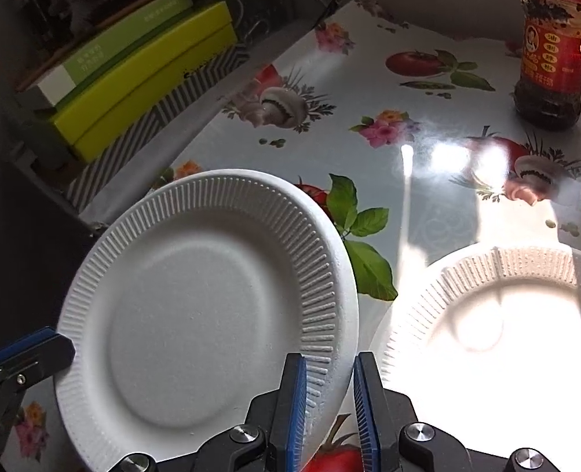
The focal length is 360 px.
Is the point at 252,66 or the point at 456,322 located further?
the point at 252,66

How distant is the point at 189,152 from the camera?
0.303 m

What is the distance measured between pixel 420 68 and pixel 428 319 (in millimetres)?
295

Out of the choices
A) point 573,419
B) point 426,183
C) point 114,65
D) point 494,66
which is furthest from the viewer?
point 114,65

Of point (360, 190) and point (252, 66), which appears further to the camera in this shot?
point (252, 66)

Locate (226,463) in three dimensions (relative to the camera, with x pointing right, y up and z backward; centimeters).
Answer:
(-1.5, -4.9, -6.5)

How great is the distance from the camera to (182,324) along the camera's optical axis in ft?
0.532

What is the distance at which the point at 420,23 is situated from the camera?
0.421 m

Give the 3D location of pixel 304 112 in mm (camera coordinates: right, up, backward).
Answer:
(12, 120, -333)

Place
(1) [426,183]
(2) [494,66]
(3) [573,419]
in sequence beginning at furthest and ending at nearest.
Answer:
(2) [494,66]
(1) [426,183]
(3) [573,419]

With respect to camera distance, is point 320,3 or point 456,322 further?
point 320,3

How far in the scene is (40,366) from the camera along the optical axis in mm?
141

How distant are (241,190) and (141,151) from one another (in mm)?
293

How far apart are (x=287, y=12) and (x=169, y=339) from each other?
1.929 feet

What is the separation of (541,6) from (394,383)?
10.91 inches

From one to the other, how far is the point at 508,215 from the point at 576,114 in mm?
141

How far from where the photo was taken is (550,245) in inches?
6.62

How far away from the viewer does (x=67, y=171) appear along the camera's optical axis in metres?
0.405

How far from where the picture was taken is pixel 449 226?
0.694 ft

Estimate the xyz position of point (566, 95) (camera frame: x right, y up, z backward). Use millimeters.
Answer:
(219, 123, -210)

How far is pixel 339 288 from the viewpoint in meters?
0.130

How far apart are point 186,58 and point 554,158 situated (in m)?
0.423

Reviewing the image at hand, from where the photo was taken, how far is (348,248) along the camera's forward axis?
224 mm
